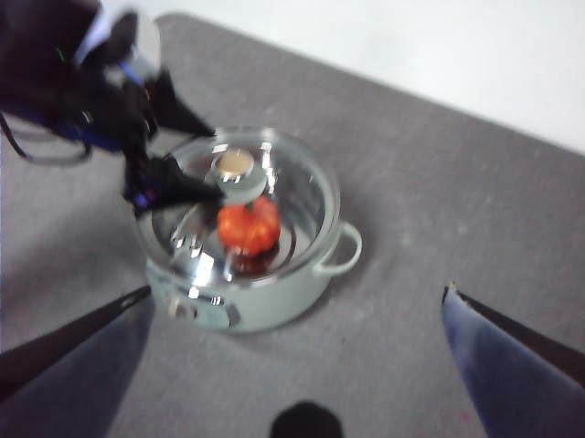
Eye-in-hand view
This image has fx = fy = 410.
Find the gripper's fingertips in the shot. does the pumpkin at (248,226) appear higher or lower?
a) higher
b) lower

a)

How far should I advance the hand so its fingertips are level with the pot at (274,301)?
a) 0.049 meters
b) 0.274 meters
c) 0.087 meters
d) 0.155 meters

b)

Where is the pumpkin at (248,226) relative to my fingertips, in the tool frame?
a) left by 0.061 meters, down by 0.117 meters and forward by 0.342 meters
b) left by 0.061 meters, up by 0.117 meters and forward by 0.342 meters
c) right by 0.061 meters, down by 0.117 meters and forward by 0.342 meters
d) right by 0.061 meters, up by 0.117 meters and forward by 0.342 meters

a)

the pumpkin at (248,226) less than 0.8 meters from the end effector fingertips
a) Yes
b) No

a)

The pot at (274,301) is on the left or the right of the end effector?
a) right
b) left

b)

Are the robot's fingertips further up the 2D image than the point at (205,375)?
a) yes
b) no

a)

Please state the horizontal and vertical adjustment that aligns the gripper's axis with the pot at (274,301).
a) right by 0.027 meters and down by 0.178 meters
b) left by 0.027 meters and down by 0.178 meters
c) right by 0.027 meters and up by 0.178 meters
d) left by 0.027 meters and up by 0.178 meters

b)

